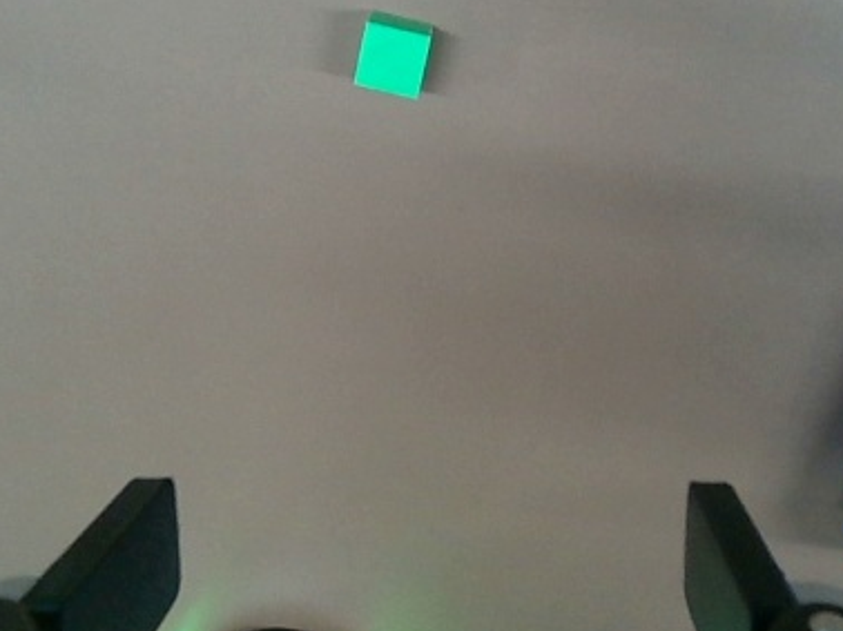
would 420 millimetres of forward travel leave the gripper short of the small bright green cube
no

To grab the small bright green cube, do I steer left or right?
left

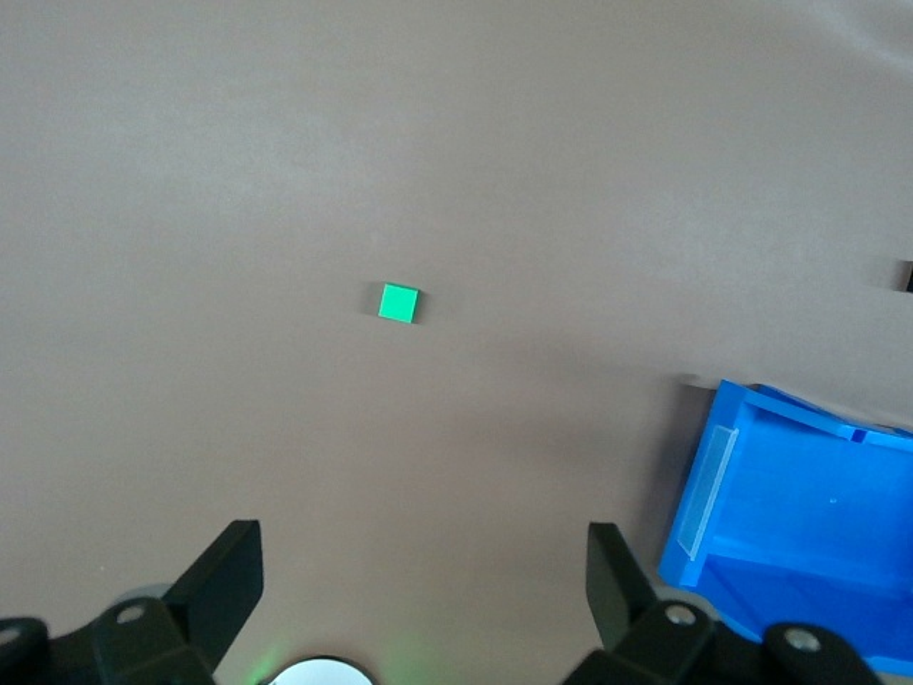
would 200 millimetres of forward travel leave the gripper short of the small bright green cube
yes

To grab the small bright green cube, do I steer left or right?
left

